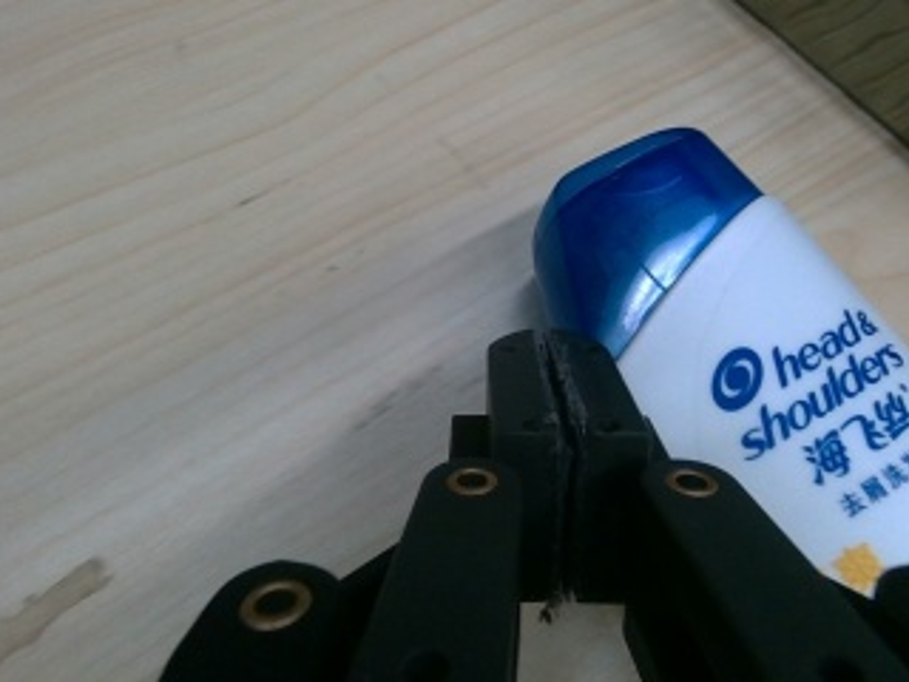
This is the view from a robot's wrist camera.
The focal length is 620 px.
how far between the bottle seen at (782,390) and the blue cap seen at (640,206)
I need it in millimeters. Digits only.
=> 42
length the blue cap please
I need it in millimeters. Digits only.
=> 39
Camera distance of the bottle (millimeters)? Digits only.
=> 107
